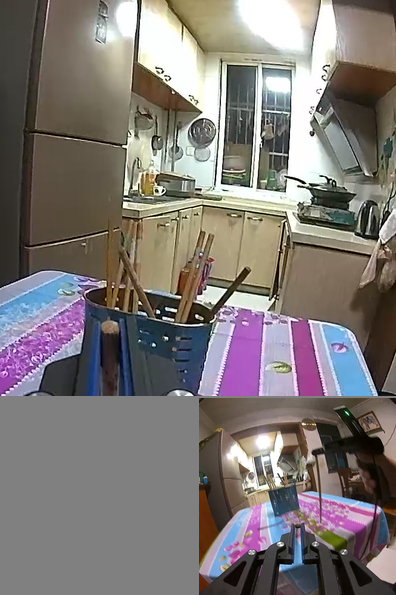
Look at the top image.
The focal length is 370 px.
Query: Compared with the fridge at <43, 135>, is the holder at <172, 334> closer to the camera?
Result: yes
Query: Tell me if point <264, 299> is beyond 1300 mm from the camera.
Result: yes
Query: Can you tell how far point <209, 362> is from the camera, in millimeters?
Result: About 543 mm.
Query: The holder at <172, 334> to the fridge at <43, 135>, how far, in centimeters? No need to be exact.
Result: That's roughly 86 cm.
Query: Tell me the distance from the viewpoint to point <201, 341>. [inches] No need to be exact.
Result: 14 in.
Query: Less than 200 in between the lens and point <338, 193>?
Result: yes
